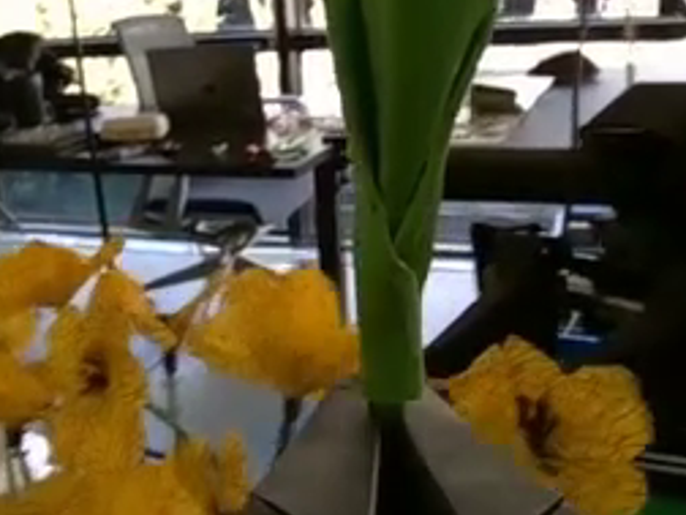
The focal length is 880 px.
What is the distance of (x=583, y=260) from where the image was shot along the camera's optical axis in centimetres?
38.3

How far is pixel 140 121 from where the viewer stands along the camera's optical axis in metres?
2.181

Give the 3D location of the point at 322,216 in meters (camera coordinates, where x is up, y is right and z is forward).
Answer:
(0.104, -0.057, 2.276)

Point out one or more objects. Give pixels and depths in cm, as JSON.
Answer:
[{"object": "stem", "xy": [385, 69], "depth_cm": 9.4}]

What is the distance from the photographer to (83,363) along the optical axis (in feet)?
0.523

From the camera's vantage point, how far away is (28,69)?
242.8 centimetres

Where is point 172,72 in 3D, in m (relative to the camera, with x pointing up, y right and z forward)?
(0.485, -0.450, 2.303)

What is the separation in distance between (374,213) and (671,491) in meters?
0.529

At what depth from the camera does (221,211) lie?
299.6 cm

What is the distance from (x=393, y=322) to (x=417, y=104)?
0.080 ft

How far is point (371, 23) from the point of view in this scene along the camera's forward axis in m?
0.093

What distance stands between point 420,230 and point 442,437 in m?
0.024

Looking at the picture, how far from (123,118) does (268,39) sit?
1.320 metres

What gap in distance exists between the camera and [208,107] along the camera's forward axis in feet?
7.515

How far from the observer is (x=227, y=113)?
89.74 inches
